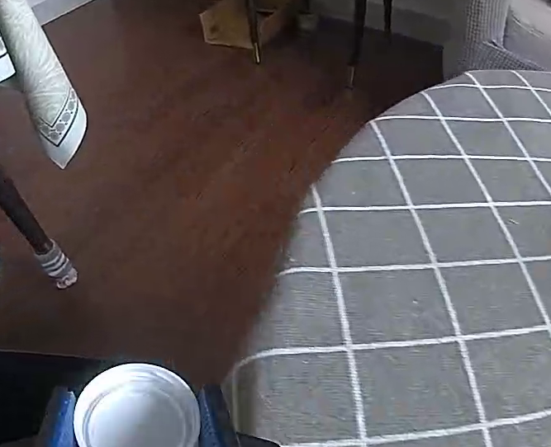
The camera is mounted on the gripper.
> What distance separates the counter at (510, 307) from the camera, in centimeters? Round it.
~17 centimeters
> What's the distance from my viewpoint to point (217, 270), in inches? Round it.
~34 inches
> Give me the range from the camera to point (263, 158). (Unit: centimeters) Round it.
~111 centimeters
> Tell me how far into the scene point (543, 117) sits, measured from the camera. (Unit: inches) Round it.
~11 inches
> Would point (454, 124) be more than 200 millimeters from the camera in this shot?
yes
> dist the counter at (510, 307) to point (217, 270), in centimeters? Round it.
~72 centimeters
